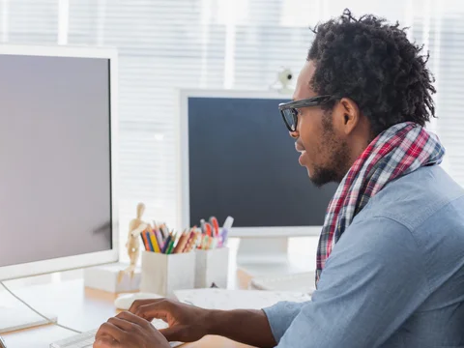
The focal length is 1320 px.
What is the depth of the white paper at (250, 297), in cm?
271.7
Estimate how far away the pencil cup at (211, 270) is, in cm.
291.0
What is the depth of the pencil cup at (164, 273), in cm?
283.1
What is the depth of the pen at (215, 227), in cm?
298.5
